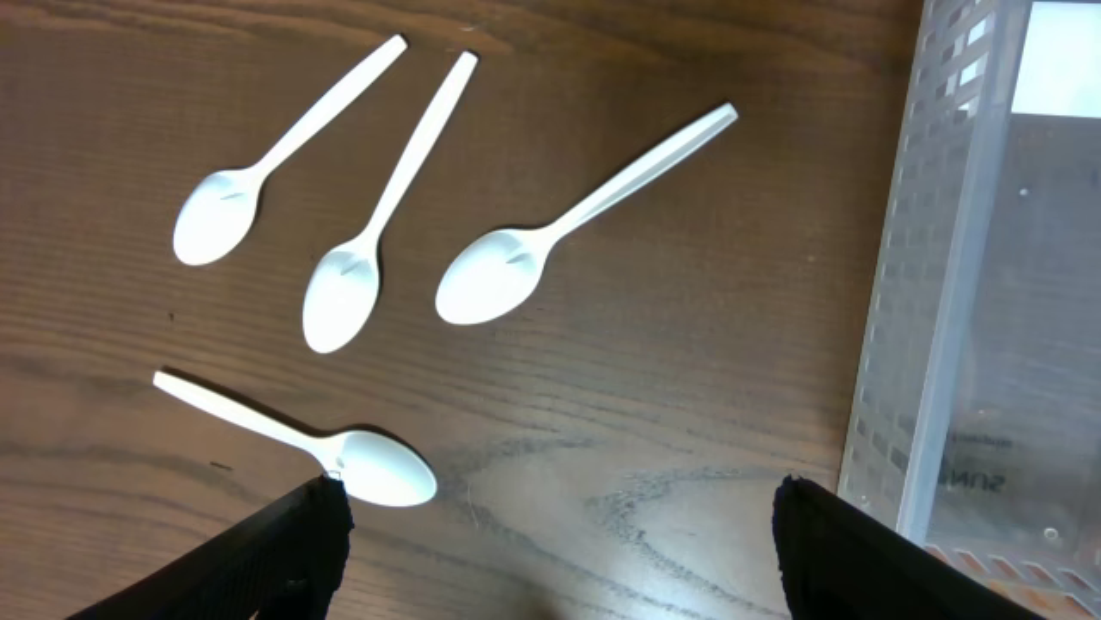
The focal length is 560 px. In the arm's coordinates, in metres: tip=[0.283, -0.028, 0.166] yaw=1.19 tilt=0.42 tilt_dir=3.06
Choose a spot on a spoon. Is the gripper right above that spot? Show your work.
Spoon: pixel (491, 278)
Where the gripper would land: (601, 359)
Error right in the image: about -0.054 m
Error up in the image: about 0.039 m
Image right, in the arm's axes = (cos(yaw), sin(yaw)) = (cos(1.19), sin(1.19)) = (0.372, 0.928)
Image up, in the arm's axes = (-sin(yaw), cos(yaw)) = (-0.928, 0.372)
Move = error right * image right + error up * image up = -0.054 * (0.372, 0.928) + 0.039 * (-0.928, 0.372) = (-0.056, -0.036) m
New position = tip + move = (0.283, -0.028) + (-0.056, -0.036) = (0.227, -0.064) m
Distance to move = sqrt((-0.056)^2 + (-0.036)^2) = 0.067 m
Lined up (within 0.02 m)? 0.067 >= 0.02, so no
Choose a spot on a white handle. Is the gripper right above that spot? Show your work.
White handle: pixel (375, 62)
Where the gripper would land: (601, 359)
Error right in the image: about -0.113 m
Error up in the image: about 0.144 m
Image right, in the arm's axes = (cos(yaw), sin(yaw)) = (cos(1.19), sin(1.19)) = (0.372, 0.928)
Image up, in the arm's axes = (-sin(yaw), cos(yaw)) = (-0.928, 0.372)
Move = error right * image right + error up * image up = -0.113 * (0.372, 0.928) + 0.144 * (-0.928, 0.372) = (-0.176, -0.051) m
New position = tip + move = (0.283, -0.028) + (-0.176, -0.051) = (0.107, -0.079) m
Distance to move = sqrt((-0.176)^2 + (-0.051)^2) = 0.183 m
Lined up (within 0.02 m)? 0.183 >= 0.02, so no
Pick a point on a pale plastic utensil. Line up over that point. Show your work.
Pale plastic utensil: pixel (387, 479)
Where the gripper would land: (601, 359)
Error right in the image: about -0.111 m
Error up in the image: about -0.066 m
Image right, in the arm's axes = (cos(yaw), sin(yaw)) = (cos(1.19), sin(1.19)) = (0.372, 0.928)
Image up, in the arm's axes = (-sin(yaw), cos(yaw)) = (-0.928, 0.372)
Move = error right * image right + error up * image up = -0.111 * (0.372, 0.928) + (-0.066) * (-0.928, 0.372) = (0.020, -0.128) m
New position = tip + move = (0.283, -0.028) + (0.020, -0.128) = (0.303, -0.156) m
Distance to move = sqrt(0.020^2 + (-0.128)^2) = 0.130 m
Lined up to begin with (within 0.02 m)? 0.130 >= 0.02, so no
